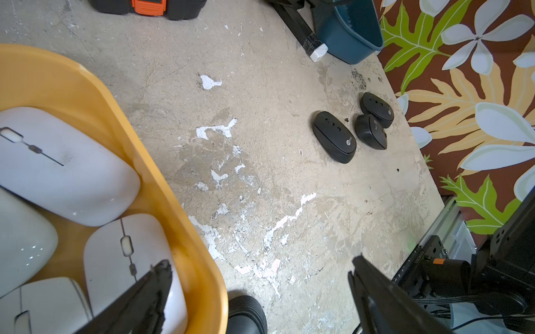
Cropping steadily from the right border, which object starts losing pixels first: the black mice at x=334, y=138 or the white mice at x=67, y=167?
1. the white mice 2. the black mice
2. the black mice
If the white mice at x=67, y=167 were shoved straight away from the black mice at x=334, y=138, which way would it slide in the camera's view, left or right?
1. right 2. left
2. left
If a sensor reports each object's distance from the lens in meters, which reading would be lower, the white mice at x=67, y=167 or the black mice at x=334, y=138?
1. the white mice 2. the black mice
1. the white mice
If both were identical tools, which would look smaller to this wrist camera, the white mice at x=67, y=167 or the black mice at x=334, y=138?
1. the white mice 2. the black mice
2. the black mice
